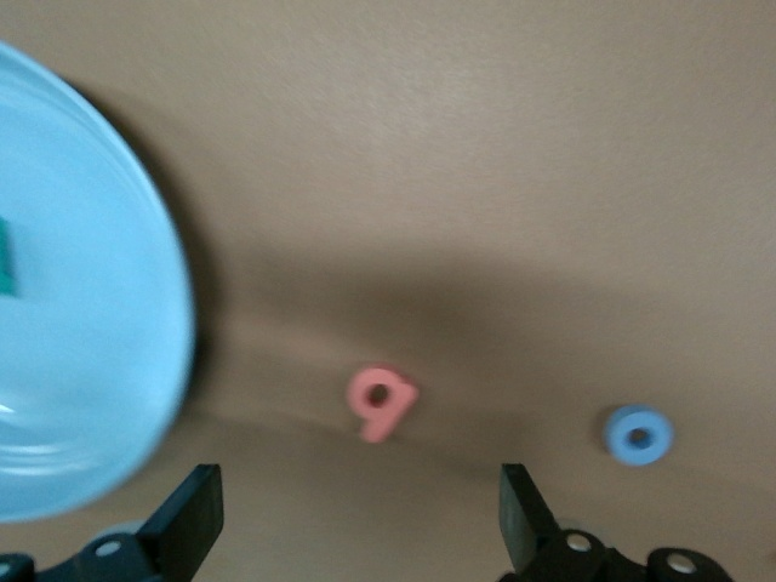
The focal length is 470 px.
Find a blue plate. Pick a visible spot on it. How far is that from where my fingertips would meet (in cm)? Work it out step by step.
Where the fingertips would meet: pixel (362, 473), depth ≈ 16.4 cm
Blue plate: pixel (98, 308), depth ≈ 20.2 cm
Forward = object depth − fingertip depth = 20.2 − 16.4 = 3.8 cm
Right of the fingertips ≈ -11.6 cm
Down from the fingertips ≈ -5.7 cm
Distance = √(forward² + right² + down²) = √(3.8² + (-11.6)² + (-5.7)²) = 13.5 cm
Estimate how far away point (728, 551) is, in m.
0.217
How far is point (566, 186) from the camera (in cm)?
18.6
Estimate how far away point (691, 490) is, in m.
0.211
